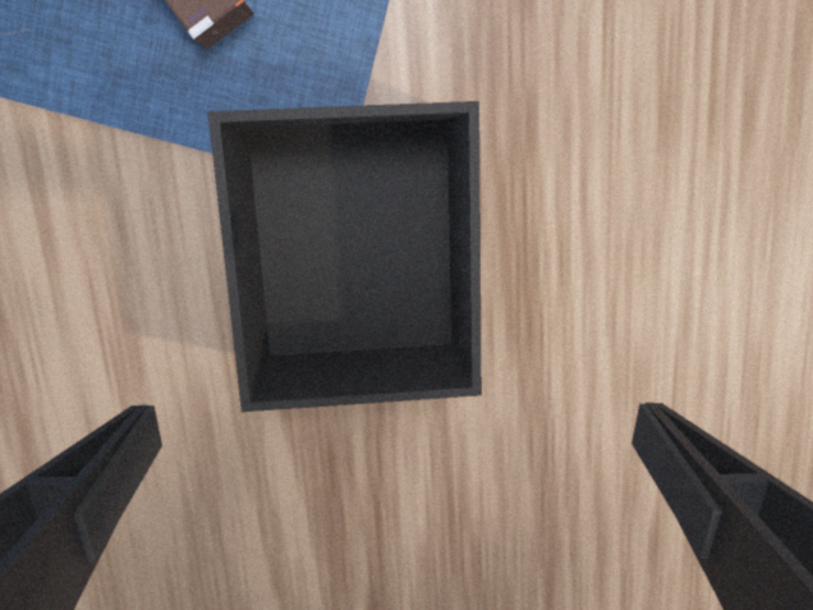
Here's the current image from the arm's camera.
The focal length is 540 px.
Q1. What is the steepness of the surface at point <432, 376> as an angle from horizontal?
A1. 90°

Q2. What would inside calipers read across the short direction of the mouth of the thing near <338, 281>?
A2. 8 centimetres

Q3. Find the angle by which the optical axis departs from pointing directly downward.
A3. 17°

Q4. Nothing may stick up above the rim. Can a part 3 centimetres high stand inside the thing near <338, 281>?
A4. yes

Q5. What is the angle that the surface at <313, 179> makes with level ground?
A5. 0°

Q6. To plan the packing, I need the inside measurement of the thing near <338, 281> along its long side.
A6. 10 centimetres

